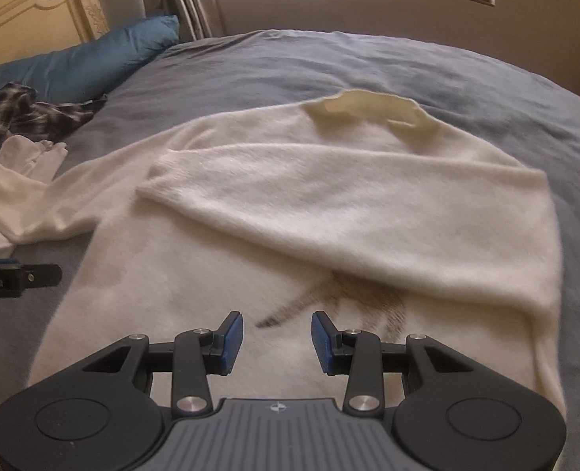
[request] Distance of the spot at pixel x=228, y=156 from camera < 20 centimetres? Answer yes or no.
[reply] No
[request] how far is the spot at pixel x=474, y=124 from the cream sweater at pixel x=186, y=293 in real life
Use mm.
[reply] 426 millimetres
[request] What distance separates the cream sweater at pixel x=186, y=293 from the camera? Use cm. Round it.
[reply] 23 centimetres
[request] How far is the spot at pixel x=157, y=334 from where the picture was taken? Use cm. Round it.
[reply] 21 centimetres
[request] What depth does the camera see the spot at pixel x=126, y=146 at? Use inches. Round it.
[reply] 15 inches
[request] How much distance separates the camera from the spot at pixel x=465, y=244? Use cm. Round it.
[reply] 22 centimetres
